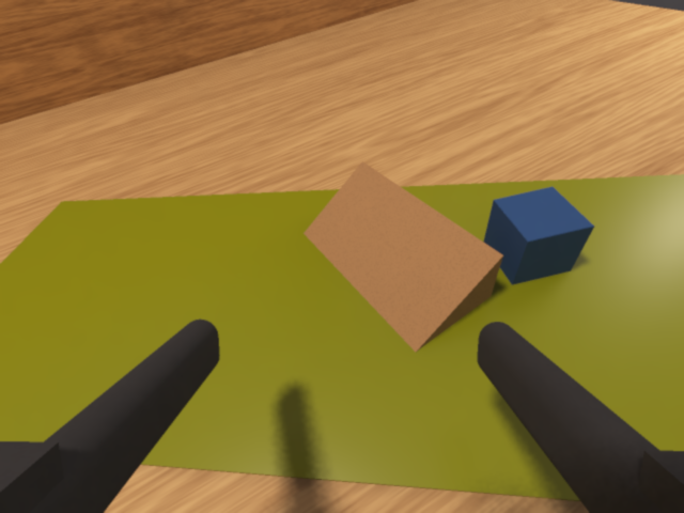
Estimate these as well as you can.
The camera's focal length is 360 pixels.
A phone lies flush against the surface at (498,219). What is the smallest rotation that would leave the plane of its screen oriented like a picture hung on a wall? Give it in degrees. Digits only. 0
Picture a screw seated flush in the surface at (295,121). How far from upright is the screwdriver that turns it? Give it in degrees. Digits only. 0
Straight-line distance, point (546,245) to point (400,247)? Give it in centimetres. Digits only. 8
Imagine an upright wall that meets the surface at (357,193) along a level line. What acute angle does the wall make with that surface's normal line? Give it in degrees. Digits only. 31
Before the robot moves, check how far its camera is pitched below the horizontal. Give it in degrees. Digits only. 47
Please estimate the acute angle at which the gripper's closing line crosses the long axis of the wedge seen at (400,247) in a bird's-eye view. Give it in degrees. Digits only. 55
